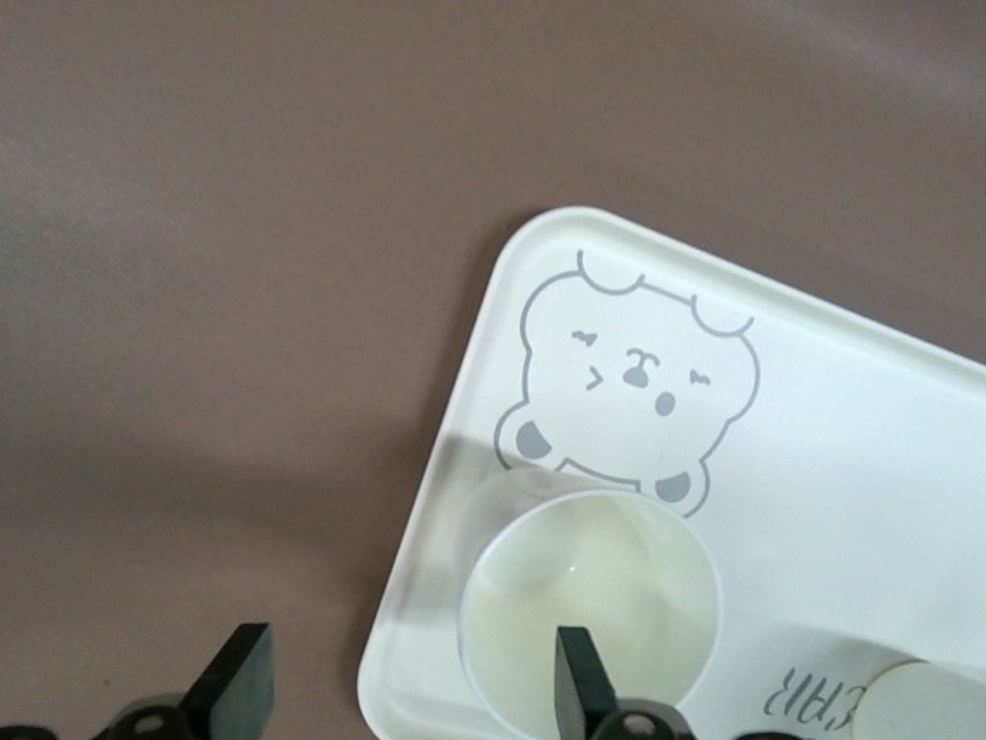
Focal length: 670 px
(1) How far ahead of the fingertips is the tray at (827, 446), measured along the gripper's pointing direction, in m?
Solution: About 0.120 metres, forward only.
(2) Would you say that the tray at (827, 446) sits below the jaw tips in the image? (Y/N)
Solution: N.
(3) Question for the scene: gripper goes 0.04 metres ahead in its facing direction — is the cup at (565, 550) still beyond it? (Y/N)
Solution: Y.
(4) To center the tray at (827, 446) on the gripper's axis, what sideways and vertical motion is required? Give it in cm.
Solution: You'd move 16.7 centimetres to the right and 4.2 centimetres up.
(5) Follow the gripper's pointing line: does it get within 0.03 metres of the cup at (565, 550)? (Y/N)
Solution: N.
